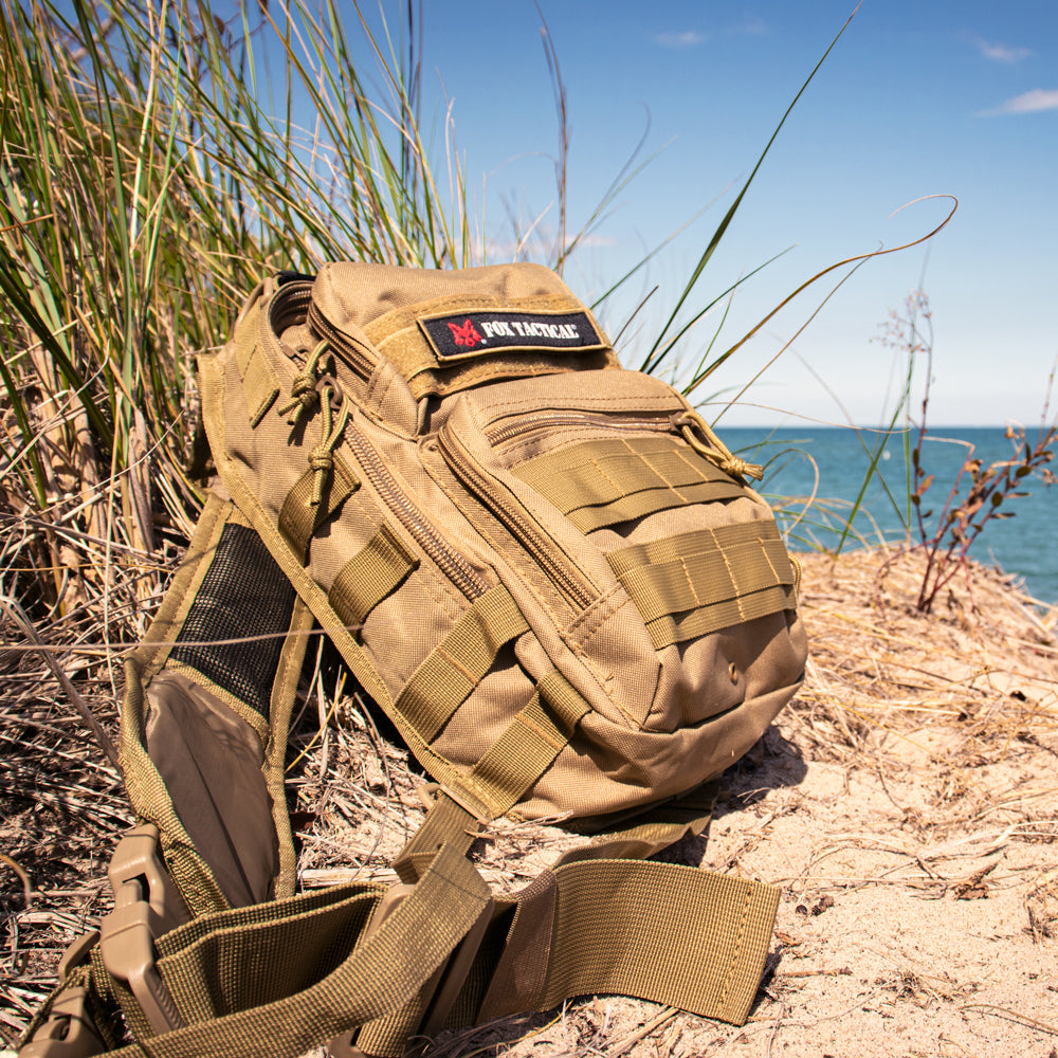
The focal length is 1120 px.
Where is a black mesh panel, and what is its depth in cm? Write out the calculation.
Position in the image: (239, 616)
Opposite edges: (235, 694), (245, 527)
Apparent size = √((245 − 235)² + (694 − 527)²) = 167 px
Physical size ≈ 8.9 cm
Depth = focal length × physical size ÷ apparent size = 1120 × 8.9 ÷ 167 = 59.7 cm
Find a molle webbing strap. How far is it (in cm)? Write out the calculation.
Position in the image: (625, 478)
Opposite edges: (515, 476), (735, 482)
Apparent size = √((735 − 515)² + (482 − 476)²) = 220 px
Physical size ≈ 11.2 cm
Depth = focal length × physical size ÷ apparent size = 1120 × 11.2 ÷ 220 = 57.0 cm
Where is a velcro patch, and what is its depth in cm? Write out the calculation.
Position in the image: (510, 332)
Opposite edges: (425, 334), (601, 334)
Apparent size = 601 − 425 = 176 px
Physical size ≈ 10.0 cm
Depth = focal length × physical size ÷ apparent size = 1120 × 10.0 ÷ 176 = 63.6 cm
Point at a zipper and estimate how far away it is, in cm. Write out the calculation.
Position in the image: (365, 454)
Opposite edges: (286, 283), (467, 597)
Apparent size = √((467 − 286)² + (597 − 283)²) = 362 px
Physical size ≈ 18.7 cm
Depth = focal length × physical size ÷ apparent size = 1120 × 18.7 ÷ 362 = 57.9 cm
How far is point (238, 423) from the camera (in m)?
0.633
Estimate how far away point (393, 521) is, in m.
0.566
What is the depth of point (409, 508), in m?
0.565
